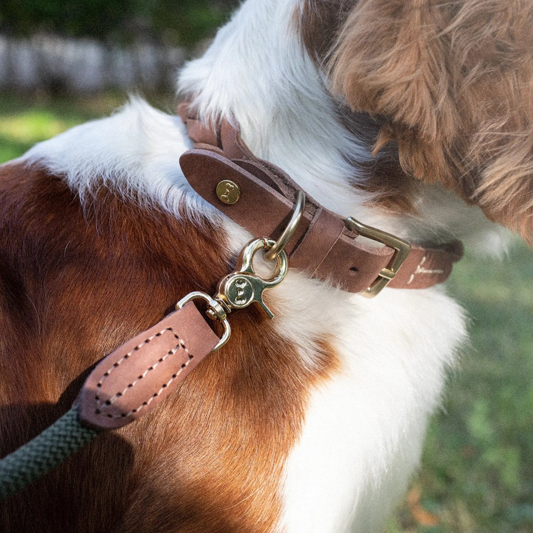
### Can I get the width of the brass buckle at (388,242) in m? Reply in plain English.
I'd estimate 0.031 m.

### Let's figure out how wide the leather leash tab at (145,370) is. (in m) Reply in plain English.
I'd put it at 0.025 m.

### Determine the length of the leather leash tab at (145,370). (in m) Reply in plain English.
I make the leather leash tab at (145,370) about 0.059 m.

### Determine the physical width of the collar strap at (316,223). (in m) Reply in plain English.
Close to 0.023 m.

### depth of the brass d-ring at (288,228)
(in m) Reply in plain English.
Estimated at 0.322 m.

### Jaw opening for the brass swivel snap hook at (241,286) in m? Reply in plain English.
About 0.023 m across.

